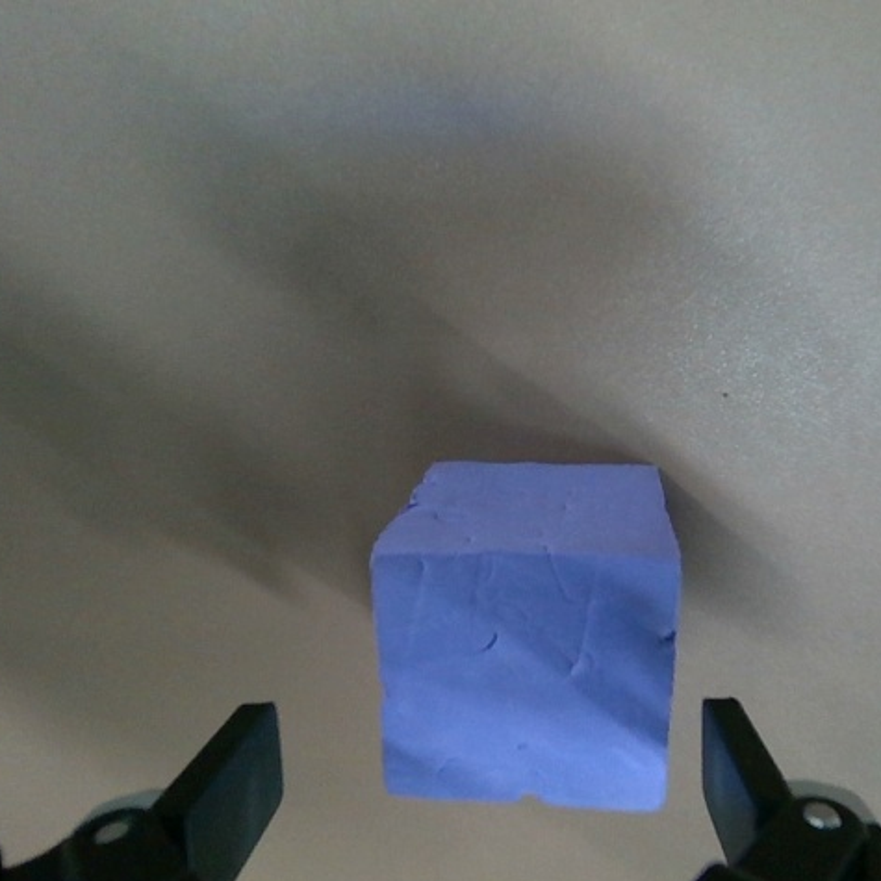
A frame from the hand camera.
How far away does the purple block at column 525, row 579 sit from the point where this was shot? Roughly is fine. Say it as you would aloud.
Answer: Fourteen centimetres
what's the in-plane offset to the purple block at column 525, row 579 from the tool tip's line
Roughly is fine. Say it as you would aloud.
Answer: One centimetre to the right and four centimetres up
